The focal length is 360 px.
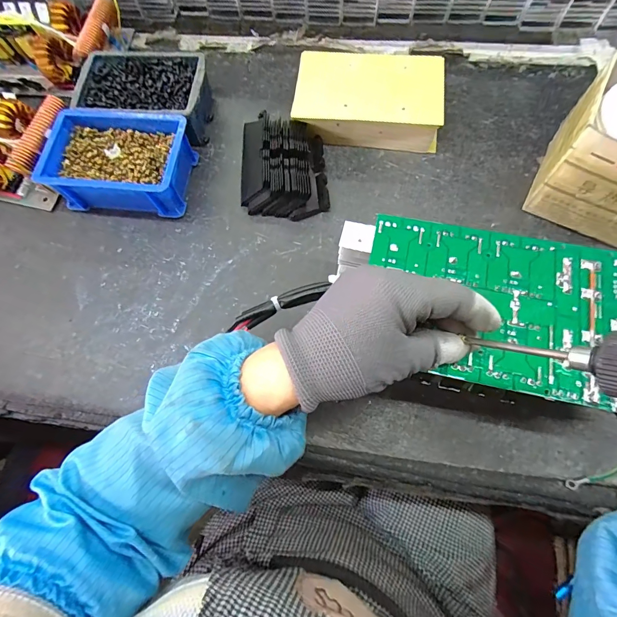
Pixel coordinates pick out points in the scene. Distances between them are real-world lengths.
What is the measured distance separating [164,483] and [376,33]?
0.61 metres

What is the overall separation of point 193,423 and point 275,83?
458 mm

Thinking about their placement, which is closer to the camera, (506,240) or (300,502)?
(506,240)

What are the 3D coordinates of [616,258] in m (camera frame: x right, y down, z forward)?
(0.241, -0.039, 0.285)

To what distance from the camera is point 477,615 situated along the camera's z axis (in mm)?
397

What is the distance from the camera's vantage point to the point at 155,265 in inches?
15.56

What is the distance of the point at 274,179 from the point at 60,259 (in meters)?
0.25

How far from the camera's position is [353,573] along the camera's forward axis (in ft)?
1.18

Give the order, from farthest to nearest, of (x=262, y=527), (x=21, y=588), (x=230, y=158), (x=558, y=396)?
(x=230, y=158)
(x=262, y=527)
(x=558, y=396)
(x=21, y=588)

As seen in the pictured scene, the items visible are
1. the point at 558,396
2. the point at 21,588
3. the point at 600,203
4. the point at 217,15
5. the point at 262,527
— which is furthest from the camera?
the point at 217,15

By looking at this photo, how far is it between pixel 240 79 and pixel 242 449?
0.48 m

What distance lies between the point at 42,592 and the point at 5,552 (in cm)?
3.5

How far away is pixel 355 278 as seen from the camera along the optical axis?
229 mm

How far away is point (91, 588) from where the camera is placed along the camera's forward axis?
215 mm

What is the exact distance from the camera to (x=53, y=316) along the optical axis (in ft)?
1.25

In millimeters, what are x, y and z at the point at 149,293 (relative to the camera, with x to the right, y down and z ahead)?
(-168, -16, 384)

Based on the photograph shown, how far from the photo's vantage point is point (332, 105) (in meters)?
0.41

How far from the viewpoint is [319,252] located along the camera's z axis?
40.0 centimetres

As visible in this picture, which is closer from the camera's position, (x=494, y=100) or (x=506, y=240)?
(x=506, y=240)

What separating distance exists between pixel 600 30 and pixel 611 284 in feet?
1.49

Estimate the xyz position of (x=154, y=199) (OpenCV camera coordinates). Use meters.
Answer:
(-0.161, -0.114, 0.381)

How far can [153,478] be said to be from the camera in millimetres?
242

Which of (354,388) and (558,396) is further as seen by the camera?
(558,396)
